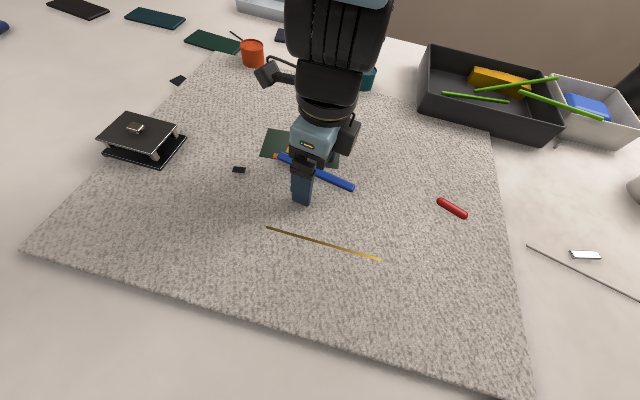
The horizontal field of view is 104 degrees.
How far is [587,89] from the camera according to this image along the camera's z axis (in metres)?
0.613

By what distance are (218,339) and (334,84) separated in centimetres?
30.4

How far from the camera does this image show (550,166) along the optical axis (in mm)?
514

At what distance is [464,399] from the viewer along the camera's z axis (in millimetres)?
284

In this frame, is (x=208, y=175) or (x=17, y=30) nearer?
(x=208, y=175)

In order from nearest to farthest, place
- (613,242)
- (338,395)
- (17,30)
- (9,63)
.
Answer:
(338,395), (613,242), (9,63), (17,30)

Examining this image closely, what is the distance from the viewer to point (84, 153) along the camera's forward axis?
15.89 inches

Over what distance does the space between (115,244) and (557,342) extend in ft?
1.922

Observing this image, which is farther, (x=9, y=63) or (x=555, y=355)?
(x=9, y=63)

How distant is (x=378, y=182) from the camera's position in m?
0.426

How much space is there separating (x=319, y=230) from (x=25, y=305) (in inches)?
13.79

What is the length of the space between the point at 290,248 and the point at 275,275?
0.135 ft

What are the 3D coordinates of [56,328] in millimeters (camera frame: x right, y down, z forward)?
(-290, 141, 277)

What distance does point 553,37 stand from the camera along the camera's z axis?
124.3 centimetres

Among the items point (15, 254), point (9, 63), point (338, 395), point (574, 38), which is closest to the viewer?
point (338, 395)

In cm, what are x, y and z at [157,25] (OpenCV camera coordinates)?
(-40.1, -43.1, 62.3)

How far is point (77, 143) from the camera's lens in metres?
0.413

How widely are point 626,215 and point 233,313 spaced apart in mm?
695

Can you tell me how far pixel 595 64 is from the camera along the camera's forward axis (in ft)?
4.222

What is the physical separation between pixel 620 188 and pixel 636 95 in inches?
10.83

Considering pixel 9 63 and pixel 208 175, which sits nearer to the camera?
pixel 208 175

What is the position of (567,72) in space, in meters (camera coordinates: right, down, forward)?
(1.320, -0.680, 1.344)

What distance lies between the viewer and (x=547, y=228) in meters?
0.428
